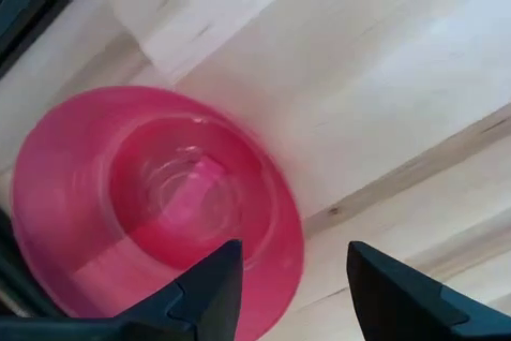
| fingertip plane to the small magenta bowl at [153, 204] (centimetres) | 7.2 |
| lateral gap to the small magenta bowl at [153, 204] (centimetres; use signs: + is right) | -6.7 |
